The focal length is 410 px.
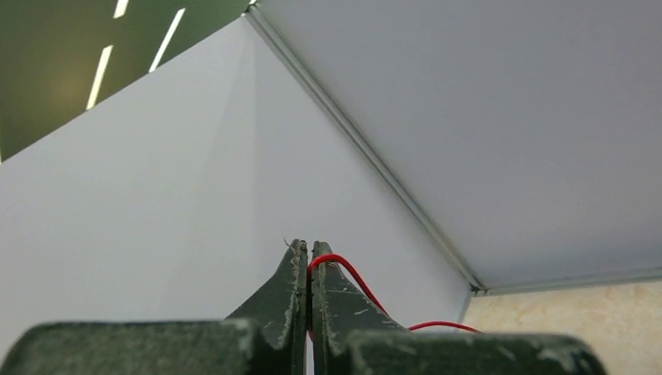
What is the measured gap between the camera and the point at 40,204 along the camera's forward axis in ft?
2.07

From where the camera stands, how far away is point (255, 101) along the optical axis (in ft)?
3.08

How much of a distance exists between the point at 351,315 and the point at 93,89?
3.73 meters

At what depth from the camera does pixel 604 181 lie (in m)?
0.82

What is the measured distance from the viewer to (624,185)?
80.8 centimetres

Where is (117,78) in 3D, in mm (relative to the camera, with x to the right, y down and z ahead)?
(-1781, -904, 3362)

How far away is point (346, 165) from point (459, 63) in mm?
358

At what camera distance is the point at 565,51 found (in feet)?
2.36

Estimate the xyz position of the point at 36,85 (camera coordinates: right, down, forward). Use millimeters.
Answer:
(-2007, -693, 2703)

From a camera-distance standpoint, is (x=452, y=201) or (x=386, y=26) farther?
(x=452, y=201)

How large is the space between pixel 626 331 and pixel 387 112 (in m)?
0.64

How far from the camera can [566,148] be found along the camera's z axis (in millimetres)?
822

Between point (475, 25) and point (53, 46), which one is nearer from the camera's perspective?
point (475, 25)

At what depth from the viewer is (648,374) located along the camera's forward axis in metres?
0.70

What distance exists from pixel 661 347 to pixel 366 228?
0.59 metres

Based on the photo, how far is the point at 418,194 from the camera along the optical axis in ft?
3.62

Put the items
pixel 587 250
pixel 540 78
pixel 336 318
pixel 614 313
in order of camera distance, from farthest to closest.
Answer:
1. pixel 587 250
2. pixel 614 313
3. pixel 540 78
4. pixel 336 318

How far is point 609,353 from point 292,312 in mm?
899

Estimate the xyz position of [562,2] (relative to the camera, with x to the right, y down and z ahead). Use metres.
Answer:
(0.369, -0.295, 0.680)

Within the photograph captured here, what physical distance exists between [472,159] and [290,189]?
1.361 ft

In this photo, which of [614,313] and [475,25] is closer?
[475,25]

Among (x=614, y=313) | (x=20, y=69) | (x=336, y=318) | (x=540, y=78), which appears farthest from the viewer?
(x=20, y=69)

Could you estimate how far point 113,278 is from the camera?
0.66 m
